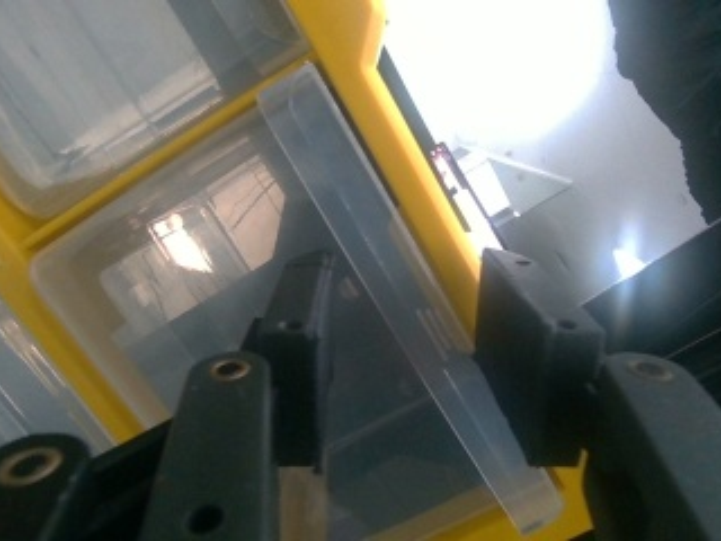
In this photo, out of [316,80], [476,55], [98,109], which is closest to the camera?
[316,80]

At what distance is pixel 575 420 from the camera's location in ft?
0.236

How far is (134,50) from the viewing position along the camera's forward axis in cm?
9.4

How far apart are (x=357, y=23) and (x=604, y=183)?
2.774 meters

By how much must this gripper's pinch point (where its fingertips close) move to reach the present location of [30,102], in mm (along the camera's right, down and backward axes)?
(-87, -46, -2)

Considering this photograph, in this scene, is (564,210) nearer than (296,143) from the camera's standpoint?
No

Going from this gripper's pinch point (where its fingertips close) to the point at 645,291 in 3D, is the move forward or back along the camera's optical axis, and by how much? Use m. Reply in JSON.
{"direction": "forward", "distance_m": 1.029}

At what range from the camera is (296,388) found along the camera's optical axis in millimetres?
74

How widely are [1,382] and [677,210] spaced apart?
2991 millimetres

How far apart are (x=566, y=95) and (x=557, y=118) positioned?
0.362ft

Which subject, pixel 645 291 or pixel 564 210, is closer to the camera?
pixel 645 291

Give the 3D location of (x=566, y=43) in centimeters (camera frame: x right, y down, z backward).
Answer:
(94.3, -103.7, -222.5)

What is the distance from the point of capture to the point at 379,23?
92mm

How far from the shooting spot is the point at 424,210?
91 millimetres

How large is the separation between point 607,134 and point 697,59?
1.345m

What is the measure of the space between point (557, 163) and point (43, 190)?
8.776 ft

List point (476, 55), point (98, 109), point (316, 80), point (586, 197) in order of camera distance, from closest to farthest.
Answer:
point (316, 80), point (98, 109), point (476, 55), point (586, 197)

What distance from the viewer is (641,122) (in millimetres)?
2371

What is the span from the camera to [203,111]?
0.096 m

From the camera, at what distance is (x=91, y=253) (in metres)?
0.107

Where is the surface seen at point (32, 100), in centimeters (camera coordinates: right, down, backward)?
(-7.7, -4.0, -11.5)

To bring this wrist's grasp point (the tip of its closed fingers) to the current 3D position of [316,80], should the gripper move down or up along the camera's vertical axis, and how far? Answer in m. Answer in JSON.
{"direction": "up", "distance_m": 0.039}

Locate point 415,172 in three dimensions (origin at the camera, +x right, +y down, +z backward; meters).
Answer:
(0.010, -0.018, -0.092)

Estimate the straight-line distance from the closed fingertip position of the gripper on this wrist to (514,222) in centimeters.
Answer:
270.9

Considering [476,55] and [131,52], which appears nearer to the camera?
[131,52]

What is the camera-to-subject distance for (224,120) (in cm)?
9.5

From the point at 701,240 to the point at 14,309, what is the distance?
4.392ft
